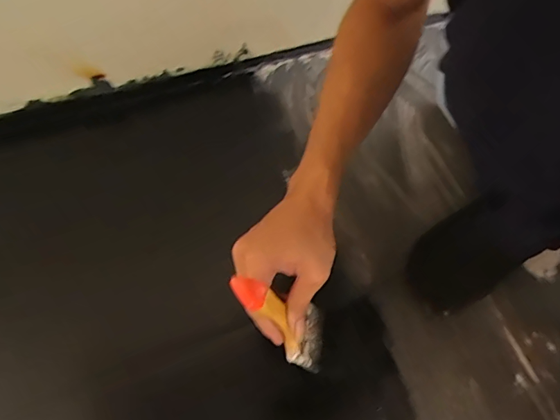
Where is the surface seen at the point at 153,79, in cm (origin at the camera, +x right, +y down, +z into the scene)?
(-18.1, -18.9, 62.0)

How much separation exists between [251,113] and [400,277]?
1.264ft

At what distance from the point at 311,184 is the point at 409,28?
194 millimetres

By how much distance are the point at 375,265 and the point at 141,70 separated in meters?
0.413

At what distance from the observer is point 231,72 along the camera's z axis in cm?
65.5

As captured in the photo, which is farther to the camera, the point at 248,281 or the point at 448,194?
the point at 448,194

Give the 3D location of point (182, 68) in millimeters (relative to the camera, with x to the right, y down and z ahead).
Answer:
(-140, -206, 619)

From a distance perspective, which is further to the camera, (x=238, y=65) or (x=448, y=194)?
(x=238, y=65)

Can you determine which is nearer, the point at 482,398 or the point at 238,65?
the point at 482,398

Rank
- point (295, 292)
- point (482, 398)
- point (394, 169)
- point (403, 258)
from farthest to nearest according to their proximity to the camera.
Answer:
point (394, 169), point (403, 258), point (482, 398), point (295, 292)

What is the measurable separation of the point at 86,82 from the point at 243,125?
24.7 cm

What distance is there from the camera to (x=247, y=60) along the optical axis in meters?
0.650

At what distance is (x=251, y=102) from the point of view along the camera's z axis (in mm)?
701

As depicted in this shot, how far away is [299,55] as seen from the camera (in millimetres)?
667

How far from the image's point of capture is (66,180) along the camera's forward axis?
696 mm

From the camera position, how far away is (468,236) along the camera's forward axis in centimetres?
49.6

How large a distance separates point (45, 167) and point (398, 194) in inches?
21.02

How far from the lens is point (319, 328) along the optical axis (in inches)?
17.16

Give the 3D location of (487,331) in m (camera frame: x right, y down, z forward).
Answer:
(0.241, 0.141, 0.469)

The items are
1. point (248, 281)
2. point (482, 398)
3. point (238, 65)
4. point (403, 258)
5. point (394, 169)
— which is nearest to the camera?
point (248, 281)

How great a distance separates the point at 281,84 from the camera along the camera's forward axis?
0.655 m

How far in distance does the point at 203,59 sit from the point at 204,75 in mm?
32

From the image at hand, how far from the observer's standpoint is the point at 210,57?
0.614m
